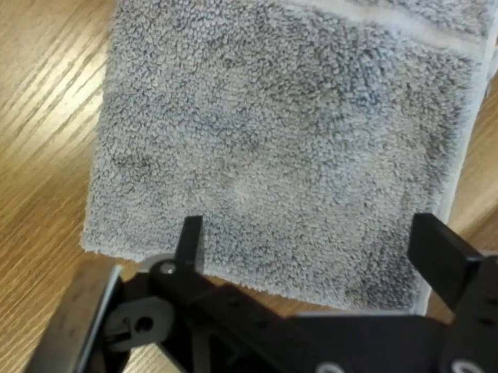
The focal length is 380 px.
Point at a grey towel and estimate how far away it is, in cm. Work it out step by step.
Pixel: (291, 106)
Opposite edges: (102, 110), (462, 160)
Size in the image = √((462 − 102)² + (160 − 110)²) = 363 px
Physical size ≈ 18.5 cm
Distance from the camera = focal length × physical size ÷ size in the image = 380 × 18.5 ÷ 363 = 19.4 cm
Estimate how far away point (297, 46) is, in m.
0.184
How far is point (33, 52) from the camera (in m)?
0.184
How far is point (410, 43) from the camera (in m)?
0.185
